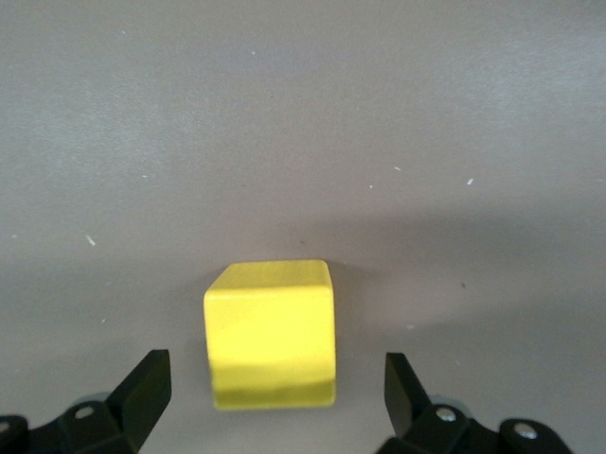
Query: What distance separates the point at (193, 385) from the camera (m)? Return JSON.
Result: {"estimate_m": 0.19}
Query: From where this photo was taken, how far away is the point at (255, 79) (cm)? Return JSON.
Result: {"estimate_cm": 17}
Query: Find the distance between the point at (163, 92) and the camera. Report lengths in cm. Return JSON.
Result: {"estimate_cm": 17}
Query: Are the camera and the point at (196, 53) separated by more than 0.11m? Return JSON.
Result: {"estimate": true}
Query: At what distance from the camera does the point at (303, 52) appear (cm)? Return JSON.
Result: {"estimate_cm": 17}
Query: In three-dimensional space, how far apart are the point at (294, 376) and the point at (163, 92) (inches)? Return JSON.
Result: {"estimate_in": 6}
